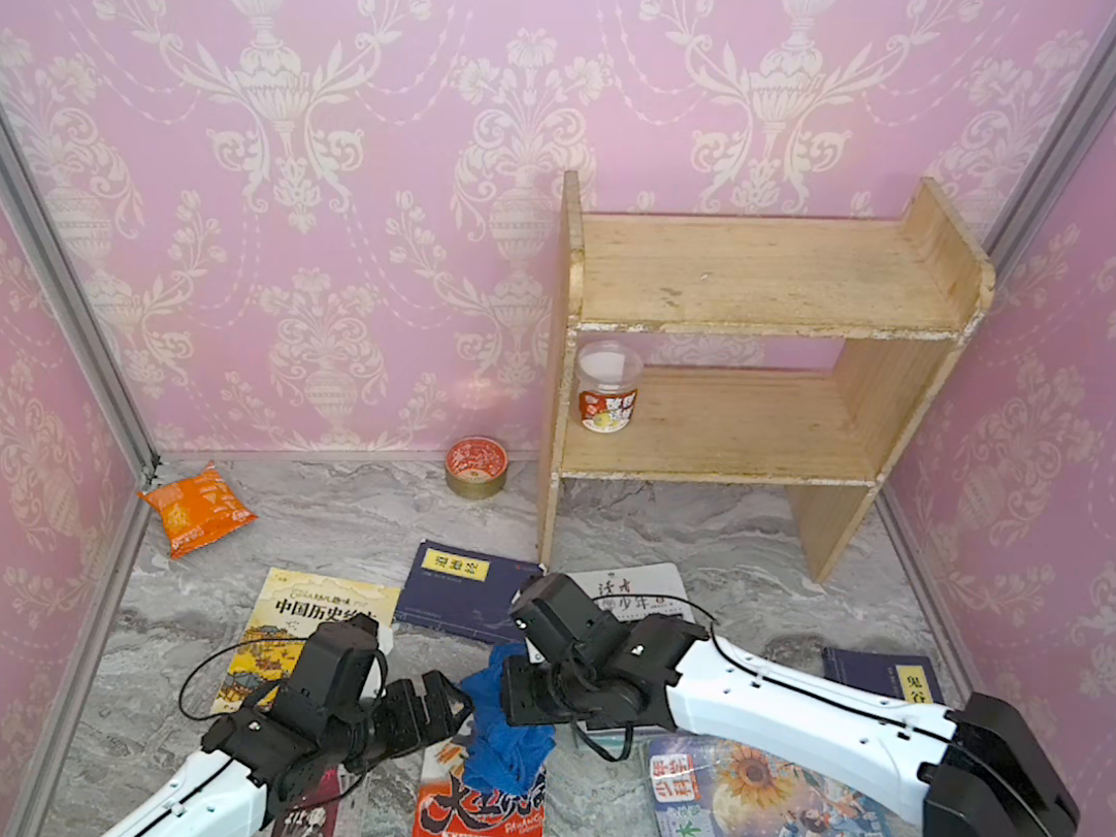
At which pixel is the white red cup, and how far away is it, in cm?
(610, 374), 94.5 cm
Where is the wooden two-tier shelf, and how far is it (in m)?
(897, 295), 0.788 m
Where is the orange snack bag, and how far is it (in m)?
(197, 513), 1.112 m
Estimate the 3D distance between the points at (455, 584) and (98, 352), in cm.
60.7
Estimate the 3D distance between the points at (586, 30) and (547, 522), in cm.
55.3
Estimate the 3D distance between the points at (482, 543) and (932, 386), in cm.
59.2
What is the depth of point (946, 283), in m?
0.786
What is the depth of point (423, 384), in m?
1.172
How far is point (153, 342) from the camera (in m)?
1.110
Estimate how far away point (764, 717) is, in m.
0.529
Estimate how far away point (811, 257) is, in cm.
83.4
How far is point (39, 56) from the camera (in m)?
0.830
